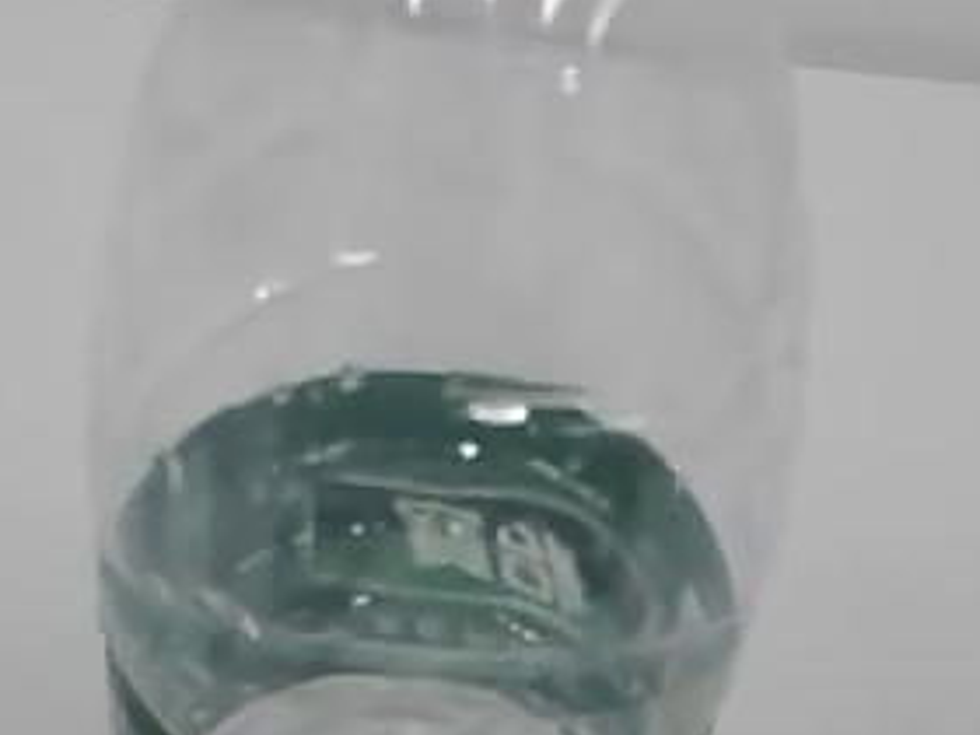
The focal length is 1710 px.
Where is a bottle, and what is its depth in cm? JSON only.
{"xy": [446, 358], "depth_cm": 31.6}
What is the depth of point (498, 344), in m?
0.320
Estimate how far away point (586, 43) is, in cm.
41.2
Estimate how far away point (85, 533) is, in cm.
27.6
